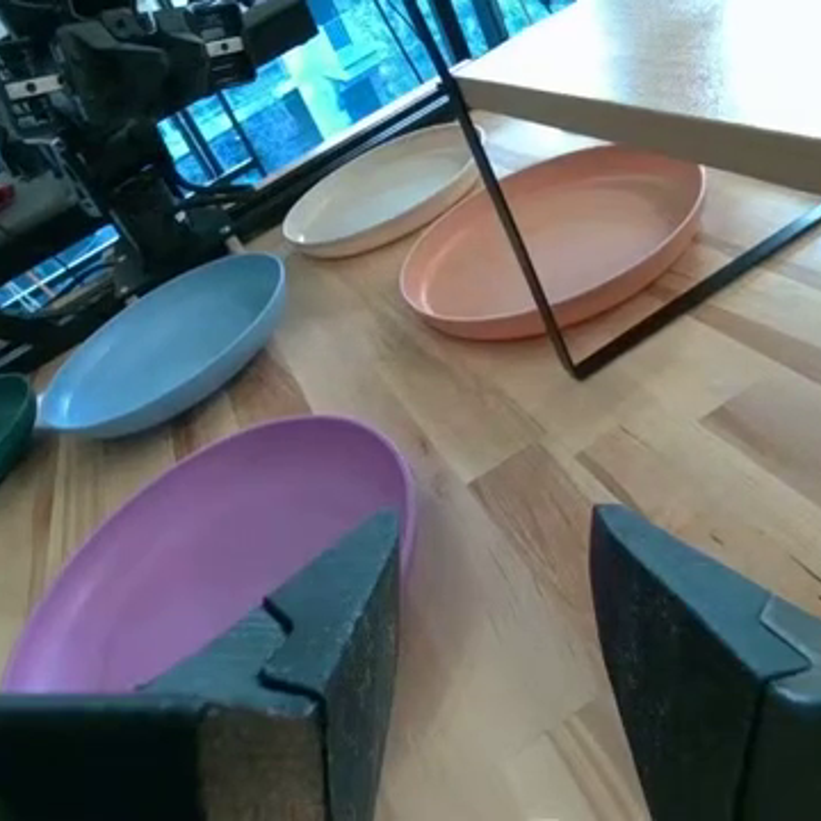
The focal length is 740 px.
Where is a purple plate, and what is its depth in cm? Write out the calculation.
Position in the image: (254, 505)
Edges: (24, 633), (405, 463)
Apparent size = sqrt((405 - 24)**2 + (633 - 463)**2) = 417 px
Physical size ~ 19.2 cm
Distance from the camera = focal length * physical size / apparent size = 740 * 19.2 / 417 = 34.1 cm
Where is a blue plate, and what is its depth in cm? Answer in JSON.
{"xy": [167, 352], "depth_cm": 56.9}
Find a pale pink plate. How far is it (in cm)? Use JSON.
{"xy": [607, 201], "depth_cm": 46.8}
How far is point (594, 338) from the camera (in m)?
0.369
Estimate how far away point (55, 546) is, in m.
0.436
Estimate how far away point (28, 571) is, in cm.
42.6
